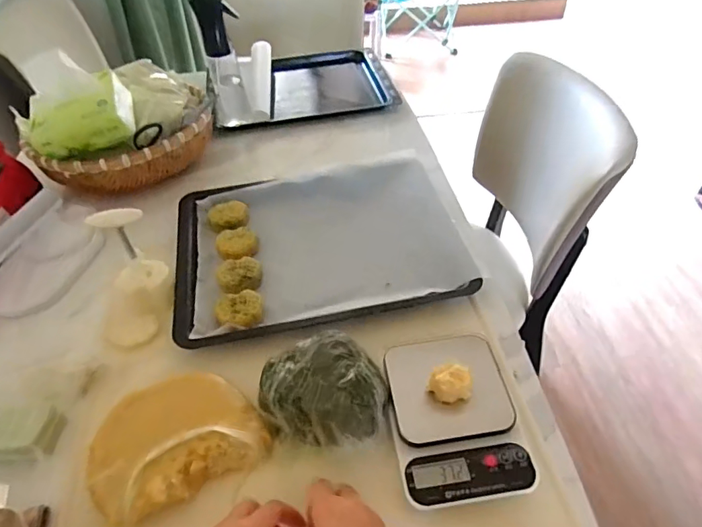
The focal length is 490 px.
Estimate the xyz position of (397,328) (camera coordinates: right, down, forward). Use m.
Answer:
(0.056, 0.079, 0.592)

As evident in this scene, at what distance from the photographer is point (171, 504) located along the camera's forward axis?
46.0cm

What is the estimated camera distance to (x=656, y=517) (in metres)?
1.083

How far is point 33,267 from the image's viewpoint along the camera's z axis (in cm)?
74.4

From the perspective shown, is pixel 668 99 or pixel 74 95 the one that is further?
pixel 668 99

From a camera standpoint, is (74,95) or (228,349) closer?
(228,349)

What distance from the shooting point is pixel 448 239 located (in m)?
0.690

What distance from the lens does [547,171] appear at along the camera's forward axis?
3.151ft

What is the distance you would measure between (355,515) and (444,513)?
0.099 meters

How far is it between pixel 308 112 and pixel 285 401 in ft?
2.305

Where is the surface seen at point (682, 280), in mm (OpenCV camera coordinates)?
(1101, 57, 1598)

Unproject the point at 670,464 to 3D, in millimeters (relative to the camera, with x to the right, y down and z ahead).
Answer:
(783, 493, 1164)

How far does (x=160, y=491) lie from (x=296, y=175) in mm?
526

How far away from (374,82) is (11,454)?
0.921m

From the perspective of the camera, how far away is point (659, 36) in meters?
2.137

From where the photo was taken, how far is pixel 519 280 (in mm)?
1041

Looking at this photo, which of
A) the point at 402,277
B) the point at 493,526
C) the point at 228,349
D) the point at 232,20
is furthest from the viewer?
the point at 232,20

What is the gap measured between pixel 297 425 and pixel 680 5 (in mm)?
2410

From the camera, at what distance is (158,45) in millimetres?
1715

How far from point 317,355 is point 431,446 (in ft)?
0.481

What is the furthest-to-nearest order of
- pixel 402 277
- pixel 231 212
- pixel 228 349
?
pixel 231 212
pixel 402 277
pixel 228 349

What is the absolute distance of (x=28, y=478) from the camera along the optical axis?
49.5 centimetres

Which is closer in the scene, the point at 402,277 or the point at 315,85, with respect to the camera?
the point at 402,277
